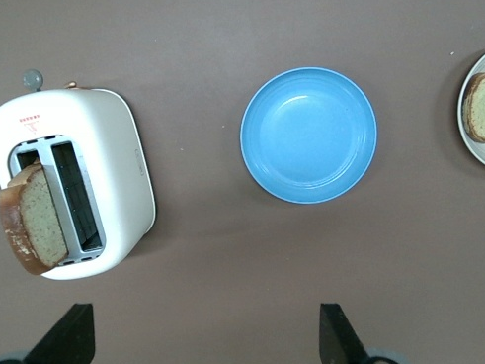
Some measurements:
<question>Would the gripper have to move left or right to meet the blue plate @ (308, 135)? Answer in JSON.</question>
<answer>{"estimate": "right"}</answer>
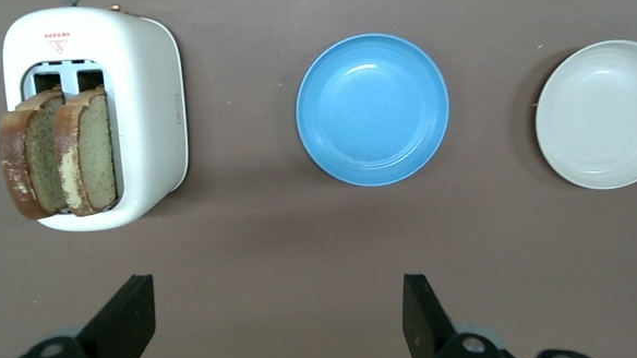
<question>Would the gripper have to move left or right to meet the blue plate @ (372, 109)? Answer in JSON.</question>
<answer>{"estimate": "right"}</answer>
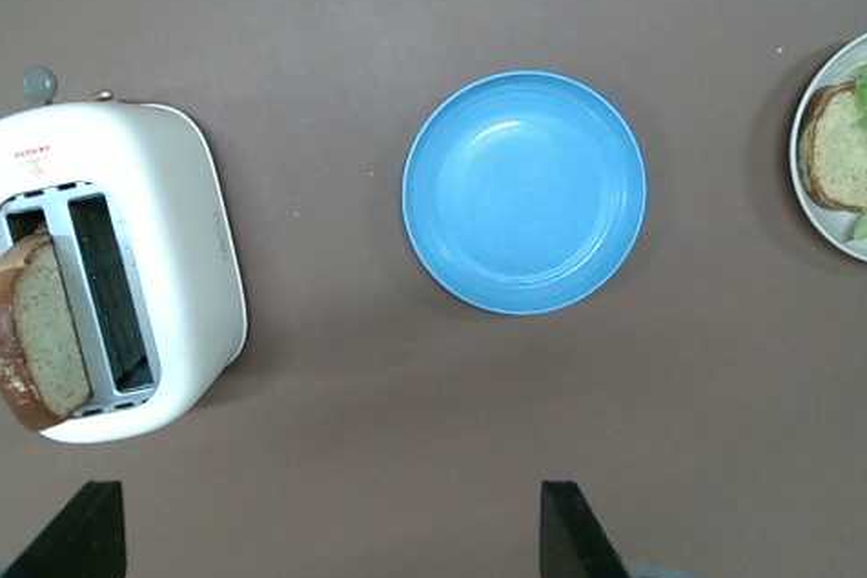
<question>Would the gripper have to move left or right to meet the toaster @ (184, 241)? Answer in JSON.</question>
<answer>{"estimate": "left"}</answer>
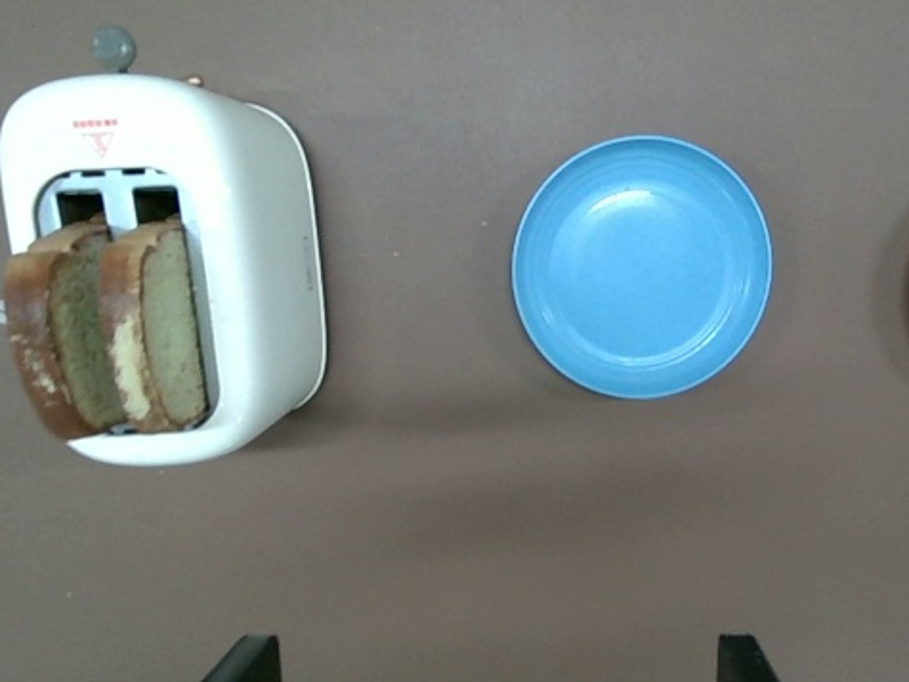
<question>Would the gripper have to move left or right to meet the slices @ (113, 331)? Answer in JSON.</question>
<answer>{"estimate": "left"}</answer>
